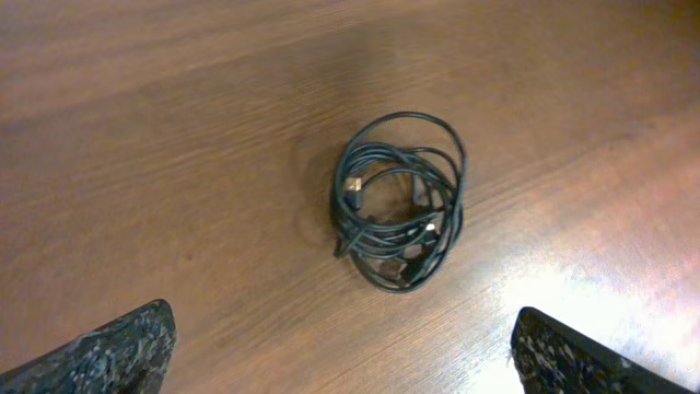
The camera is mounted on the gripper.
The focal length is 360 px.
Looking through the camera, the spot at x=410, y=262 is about 36.2 cm away.
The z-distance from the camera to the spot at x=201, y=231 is 33.6 cm.
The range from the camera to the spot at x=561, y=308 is 41.2 cm.
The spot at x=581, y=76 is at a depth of 50.9 cm.
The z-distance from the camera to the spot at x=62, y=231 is 30.8 cm.
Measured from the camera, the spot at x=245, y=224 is 34.7 cm away.
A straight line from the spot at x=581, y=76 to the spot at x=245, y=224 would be 50.8 cm long.
